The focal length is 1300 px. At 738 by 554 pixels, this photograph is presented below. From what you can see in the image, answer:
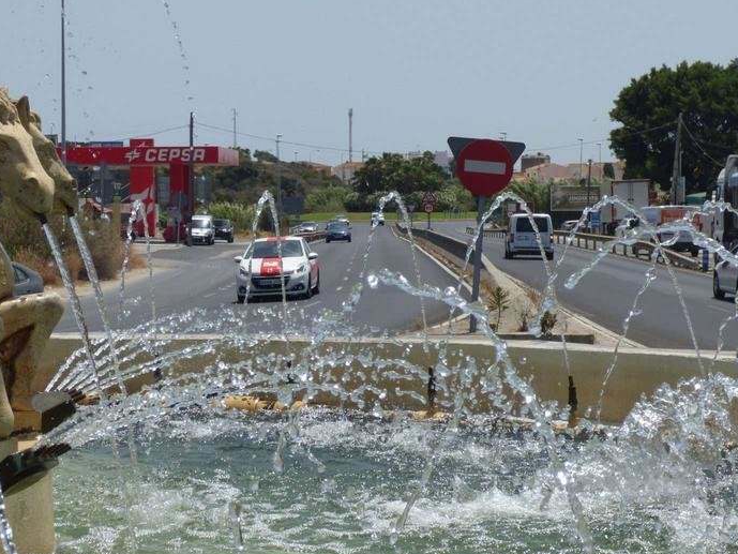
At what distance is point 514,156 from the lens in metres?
13.4

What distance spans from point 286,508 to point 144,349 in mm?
3535

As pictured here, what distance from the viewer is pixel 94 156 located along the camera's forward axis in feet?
242

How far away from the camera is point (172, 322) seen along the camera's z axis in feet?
68.7

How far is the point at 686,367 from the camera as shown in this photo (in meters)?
9.50

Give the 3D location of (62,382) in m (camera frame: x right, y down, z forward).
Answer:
(-2.36, 0.81, 9.99)

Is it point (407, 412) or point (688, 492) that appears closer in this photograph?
point (688, 492)

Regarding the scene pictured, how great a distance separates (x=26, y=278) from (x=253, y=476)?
9393mm

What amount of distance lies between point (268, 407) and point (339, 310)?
49.0 ft

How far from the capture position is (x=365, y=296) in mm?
29547

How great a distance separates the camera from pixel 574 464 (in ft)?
28.4

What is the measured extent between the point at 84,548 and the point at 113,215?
4020cm

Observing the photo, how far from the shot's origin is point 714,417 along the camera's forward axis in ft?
29.6

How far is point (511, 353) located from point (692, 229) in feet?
5.85

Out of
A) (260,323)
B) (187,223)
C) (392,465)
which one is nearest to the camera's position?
(392,465)

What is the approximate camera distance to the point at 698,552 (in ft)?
22.1

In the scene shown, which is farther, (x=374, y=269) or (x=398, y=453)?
(x=374, y=269)

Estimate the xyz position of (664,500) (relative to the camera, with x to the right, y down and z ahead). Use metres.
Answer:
(1.78, 1.35, 7.92)

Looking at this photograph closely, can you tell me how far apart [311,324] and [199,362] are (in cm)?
912

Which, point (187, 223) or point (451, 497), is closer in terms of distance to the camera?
point (451, 497)

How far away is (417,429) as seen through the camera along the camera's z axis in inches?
384

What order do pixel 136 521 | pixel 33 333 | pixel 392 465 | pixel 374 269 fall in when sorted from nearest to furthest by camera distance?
pixel 33 333 < pixel 136 521 < pixel 392 465 < pixel 374 269

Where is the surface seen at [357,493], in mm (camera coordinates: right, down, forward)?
(-73, 1332, 8033)
